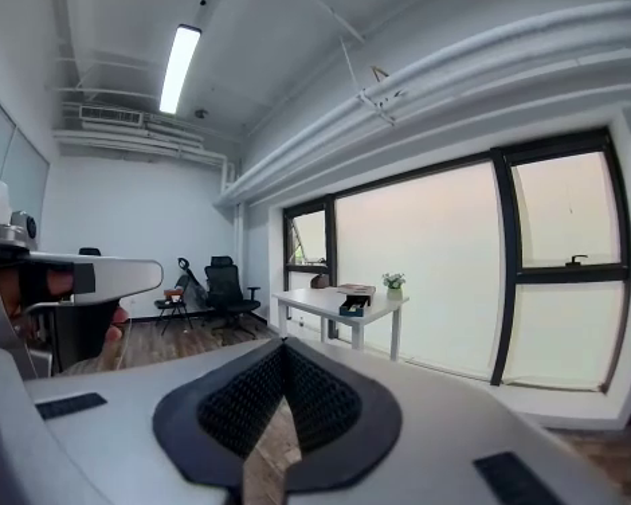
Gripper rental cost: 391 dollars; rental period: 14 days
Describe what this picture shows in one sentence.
A gripper with dark textured fingertips is seen up close in a white-walled room with a table by large windows and office chairs in the background.
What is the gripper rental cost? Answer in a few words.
391 dollars
Estimate, in the real 3D scene, the distance from the small potted plant at (395, 286) to the dark box at (356, 301). [centimetres]
About 29 cm
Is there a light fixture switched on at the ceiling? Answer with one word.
Yes
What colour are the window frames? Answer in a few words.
Black
